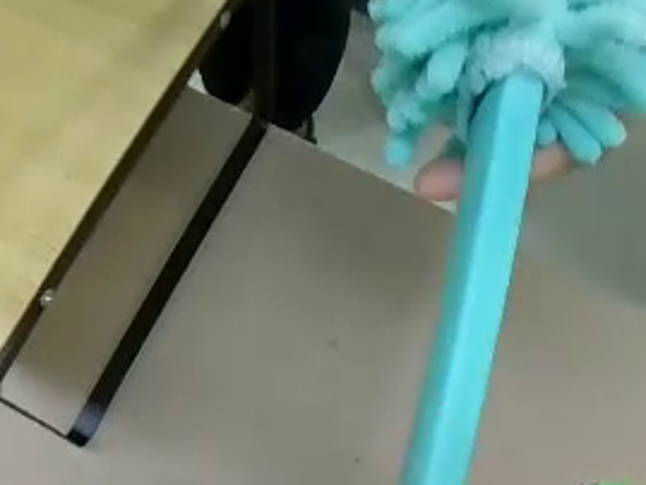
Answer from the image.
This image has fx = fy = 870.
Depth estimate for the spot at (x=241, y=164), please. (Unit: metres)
About 0.474 metres.
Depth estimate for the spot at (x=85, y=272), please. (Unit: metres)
About 0.451 metres.
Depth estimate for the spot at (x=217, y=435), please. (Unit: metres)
About 0.430 metres.
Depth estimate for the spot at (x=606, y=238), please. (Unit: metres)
About 1.416 metres.
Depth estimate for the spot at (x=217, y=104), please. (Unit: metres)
About 0.488 metres.
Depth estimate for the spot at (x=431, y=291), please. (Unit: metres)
About 0.461 metres.
